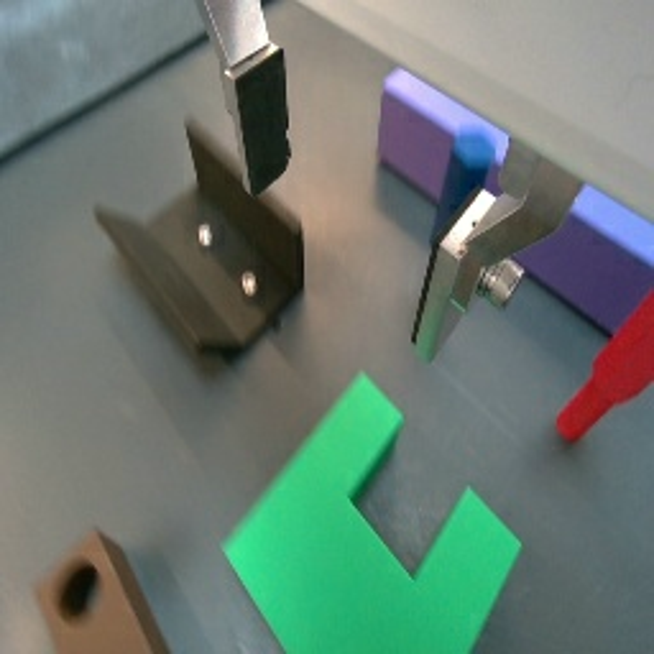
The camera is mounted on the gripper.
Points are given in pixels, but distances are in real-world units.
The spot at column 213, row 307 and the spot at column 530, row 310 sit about nine inches from each other.
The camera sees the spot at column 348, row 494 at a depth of eight inches.
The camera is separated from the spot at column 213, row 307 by eleven inches.
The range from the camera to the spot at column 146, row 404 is ten inches.
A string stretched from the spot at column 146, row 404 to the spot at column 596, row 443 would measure eleven inches.
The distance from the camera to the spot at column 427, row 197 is thirteen inches.
